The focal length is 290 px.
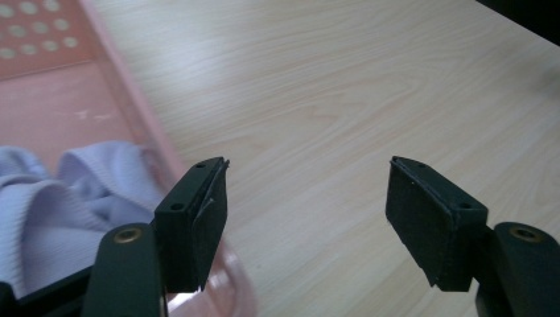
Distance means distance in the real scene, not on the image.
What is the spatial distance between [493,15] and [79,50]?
1.965ft

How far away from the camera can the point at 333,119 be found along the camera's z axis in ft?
0.906

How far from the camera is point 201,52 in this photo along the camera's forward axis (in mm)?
306

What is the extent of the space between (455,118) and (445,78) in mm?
70

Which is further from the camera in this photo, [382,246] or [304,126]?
[304,126]

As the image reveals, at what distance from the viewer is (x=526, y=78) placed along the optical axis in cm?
37.3

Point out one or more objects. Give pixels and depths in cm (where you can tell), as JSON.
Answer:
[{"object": "cloth", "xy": [62, 198], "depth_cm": 15.1}, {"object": "basket", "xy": [124, 110]}]

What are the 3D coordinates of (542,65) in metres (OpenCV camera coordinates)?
(0.367, -0.131, 0.399)

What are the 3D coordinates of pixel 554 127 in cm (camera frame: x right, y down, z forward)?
(30.8, -3.5, 32.0)

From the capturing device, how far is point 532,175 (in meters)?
0.272

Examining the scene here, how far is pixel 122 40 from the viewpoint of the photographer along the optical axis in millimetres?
299

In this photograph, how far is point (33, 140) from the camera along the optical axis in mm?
213

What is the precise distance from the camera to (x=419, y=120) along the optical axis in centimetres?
29.3

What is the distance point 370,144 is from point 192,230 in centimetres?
22.4

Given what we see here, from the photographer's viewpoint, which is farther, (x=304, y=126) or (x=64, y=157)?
(x=304, y=126)

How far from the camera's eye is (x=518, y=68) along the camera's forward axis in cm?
38.7

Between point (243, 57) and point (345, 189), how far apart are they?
7.17 inches

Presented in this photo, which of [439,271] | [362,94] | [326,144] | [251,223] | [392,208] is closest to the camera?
[439,271]
